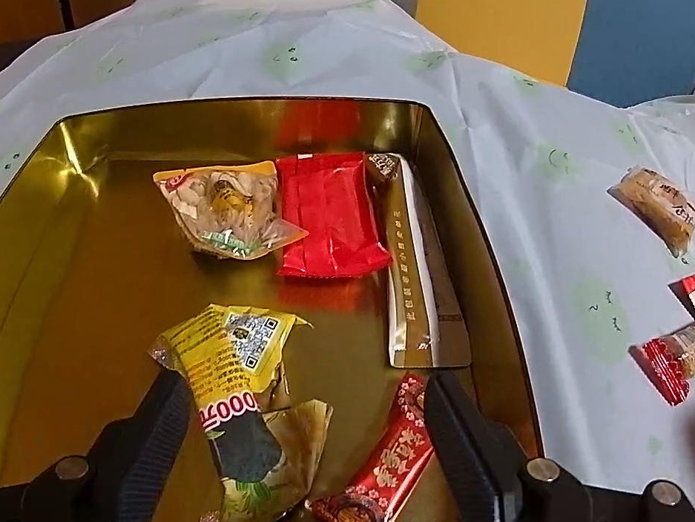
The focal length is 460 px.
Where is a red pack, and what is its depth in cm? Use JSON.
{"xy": [322, 190], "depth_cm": 27.8}
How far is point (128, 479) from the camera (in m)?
0.073
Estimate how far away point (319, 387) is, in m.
0.216
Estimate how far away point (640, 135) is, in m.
0.403
